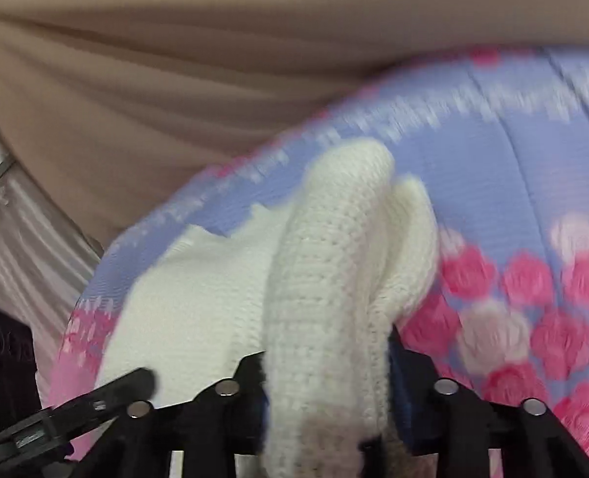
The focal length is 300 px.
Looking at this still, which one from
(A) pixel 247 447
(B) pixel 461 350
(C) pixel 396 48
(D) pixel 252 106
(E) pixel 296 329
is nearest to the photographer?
(A) pixel 247 447

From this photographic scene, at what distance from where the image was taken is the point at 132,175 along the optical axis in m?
0.55

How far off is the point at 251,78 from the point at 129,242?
1.080 feet

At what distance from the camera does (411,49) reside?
0.27 meters

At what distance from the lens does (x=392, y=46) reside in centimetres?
27.4

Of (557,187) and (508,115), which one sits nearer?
(557,187)

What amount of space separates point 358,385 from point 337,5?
31.8cm

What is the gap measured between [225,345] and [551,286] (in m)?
0.16

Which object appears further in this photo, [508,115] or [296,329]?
[508,115]

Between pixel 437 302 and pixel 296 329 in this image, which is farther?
pixel 437 302

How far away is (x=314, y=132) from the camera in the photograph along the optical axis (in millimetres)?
280

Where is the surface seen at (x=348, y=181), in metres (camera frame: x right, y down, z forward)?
(0.020, -0.021, 0.109)

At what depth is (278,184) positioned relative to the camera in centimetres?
27.6

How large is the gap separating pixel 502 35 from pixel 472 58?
0.05 meters

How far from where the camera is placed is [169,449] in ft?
0.21

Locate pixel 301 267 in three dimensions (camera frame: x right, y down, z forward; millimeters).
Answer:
(2, 9, 94)

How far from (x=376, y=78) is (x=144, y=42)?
0.31 m

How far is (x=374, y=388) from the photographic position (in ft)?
0.28

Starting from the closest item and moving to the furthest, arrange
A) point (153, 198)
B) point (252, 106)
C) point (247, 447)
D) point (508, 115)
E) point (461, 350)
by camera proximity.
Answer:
point (247, 447) → point (461, 350) → point (508, 115) → point (252, 106) → point (153, 198)

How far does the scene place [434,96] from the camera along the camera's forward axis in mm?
232

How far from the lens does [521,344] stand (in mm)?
99

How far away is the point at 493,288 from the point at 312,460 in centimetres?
11.5

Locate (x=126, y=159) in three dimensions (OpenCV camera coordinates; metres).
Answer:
(-0.337, -0.160, 0.521)
